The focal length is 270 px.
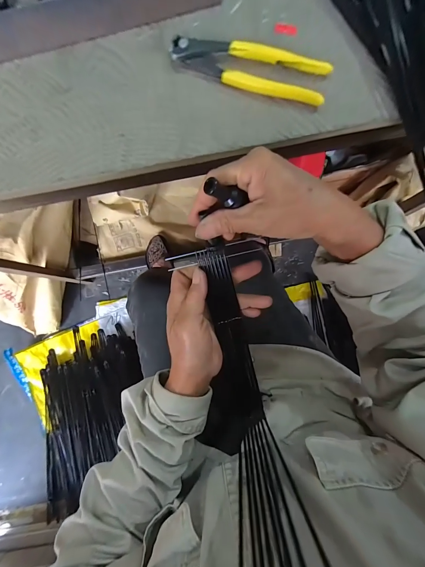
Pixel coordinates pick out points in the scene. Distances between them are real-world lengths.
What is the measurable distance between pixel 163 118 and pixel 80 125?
0.088 m

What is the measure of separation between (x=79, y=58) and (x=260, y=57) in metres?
0.195

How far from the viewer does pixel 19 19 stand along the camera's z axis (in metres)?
0.289

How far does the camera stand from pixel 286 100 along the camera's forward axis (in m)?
0.288

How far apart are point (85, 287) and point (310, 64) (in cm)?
104.7

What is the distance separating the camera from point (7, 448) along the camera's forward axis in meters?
1.097

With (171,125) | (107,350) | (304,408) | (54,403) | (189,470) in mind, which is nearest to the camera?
(171,125)

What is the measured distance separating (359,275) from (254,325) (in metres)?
0.225

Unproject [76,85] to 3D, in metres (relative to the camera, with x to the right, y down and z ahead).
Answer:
(-0.146, -0.212, 0.293)

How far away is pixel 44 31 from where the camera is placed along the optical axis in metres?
0.294

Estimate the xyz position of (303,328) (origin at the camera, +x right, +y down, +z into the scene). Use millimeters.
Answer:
(152, 76, 456)

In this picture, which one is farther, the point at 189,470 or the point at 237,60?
the point at 189,470

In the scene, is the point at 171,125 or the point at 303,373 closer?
the point at 171,125

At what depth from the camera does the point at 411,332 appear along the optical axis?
0.248m

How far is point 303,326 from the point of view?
456 mm

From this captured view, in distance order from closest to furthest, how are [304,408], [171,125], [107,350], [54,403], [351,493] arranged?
[351,493] < [171,125] < [304,408] < [107,350] < [54,403]

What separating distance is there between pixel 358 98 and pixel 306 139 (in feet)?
0.226

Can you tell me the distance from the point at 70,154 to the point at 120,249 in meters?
0.734

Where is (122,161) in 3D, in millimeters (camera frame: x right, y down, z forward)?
(-94, -128, 285)

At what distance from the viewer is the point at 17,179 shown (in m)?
0.287

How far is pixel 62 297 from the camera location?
40.49 inches

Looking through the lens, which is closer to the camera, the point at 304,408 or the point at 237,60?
the point at 237,60

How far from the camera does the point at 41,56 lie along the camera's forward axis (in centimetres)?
30.0
